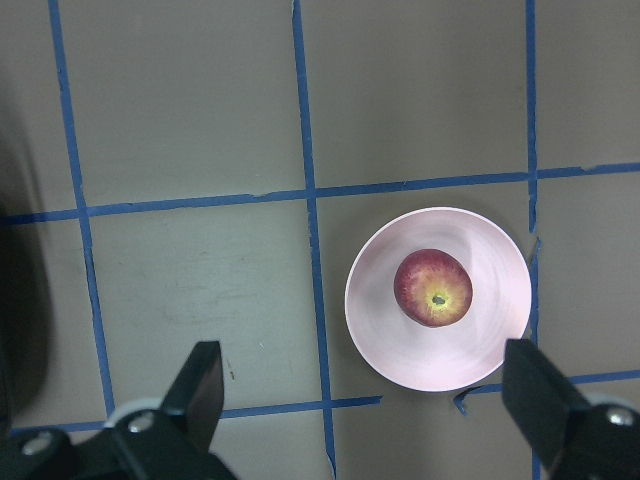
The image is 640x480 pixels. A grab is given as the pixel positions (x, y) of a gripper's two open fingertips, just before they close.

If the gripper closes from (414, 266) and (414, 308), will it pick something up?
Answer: No

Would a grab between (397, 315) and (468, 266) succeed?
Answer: Yes

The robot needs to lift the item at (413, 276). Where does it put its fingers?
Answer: [[399, 319], [460, 252]]

